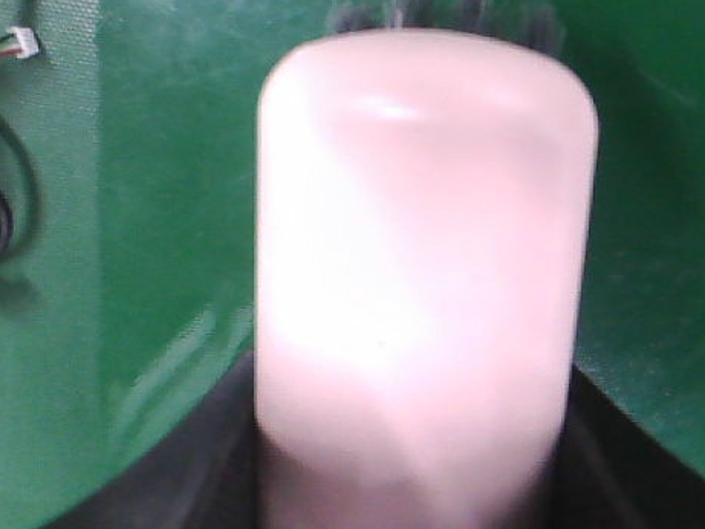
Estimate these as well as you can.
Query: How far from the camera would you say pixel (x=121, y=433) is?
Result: Approximately 0.228 m.
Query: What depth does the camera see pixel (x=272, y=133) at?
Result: Approximately 0.101 m.
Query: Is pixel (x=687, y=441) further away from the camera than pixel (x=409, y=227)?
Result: Yes.
